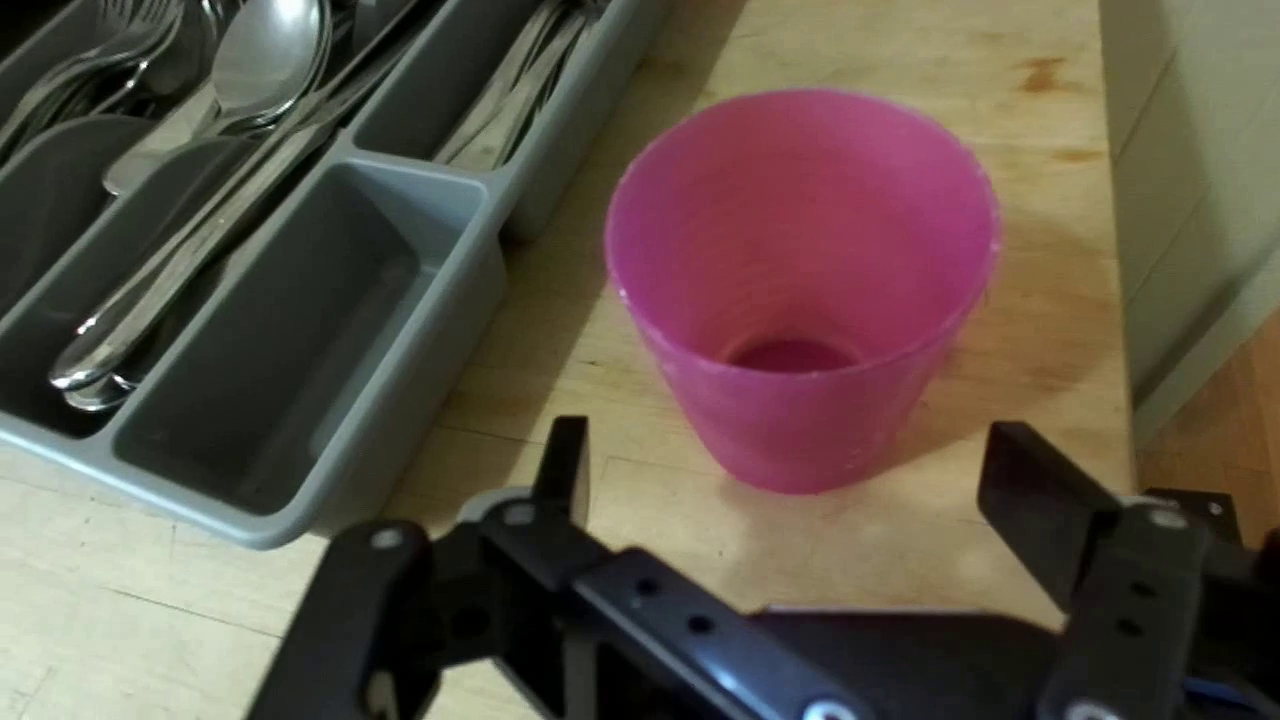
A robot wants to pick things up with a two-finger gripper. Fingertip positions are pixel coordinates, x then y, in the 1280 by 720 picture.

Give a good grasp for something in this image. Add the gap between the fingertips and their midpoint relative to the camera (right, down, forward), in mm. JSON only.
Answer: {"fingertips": [[600, 302], [997, 307]], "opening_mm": 90, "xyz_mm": [33, -14, 170]}

